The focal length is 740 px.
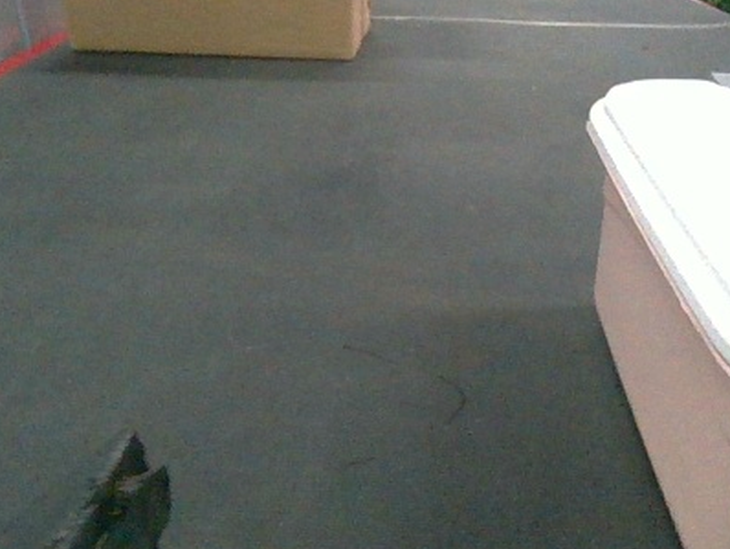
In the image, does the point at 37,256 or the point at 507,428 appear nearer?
the point at 507,428

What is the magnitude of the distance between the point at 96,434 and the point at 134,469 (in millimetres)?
354

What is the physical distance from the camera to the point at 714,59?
1.197m

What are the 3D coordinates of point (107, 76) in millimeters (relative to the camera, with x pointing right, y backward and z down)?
(-368, -1076, -283)

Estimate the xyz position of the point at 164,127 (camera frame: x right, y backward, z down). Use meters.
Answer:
(-0.237, -0.887, -0.173)

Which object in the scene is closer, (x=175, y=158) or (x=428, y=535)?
(x=428, y=535)

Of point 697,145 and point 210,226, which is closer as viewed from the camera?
point 697,145

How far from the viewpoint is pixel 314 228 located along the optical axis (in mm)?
652

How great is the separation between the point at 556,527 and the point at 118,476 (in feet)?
1.019

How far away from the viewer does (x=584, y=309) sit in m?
0.529

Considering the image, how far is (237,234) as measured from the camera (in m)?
0.645

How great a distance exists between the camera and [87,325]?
1.695ft

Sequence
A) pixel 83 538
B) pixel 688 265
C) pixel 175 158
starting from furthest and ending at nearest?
1. pixel 175 158
2. pixel 688 265
3. pixel 83 538

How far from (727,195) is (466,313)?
23.0 cm

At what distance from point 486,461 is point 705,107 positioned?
0.242 m

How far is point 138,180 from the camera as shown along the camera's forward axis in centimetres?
74.7

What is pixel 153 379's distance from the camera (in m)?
0.463

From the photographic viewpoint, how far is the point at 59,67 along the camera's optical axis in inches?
43.94

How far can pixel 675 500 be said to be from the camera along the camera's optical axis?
336 millimetres

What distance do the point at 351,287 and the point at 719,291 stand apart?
0.327 meters

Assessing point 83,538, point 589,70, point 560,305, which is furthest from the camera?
point 589,70

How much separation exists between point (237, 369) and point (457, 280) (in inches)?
7.43

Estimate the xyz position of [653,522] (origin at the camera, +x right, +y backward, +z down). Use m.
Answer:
(0.142, -0.357, 0.123)
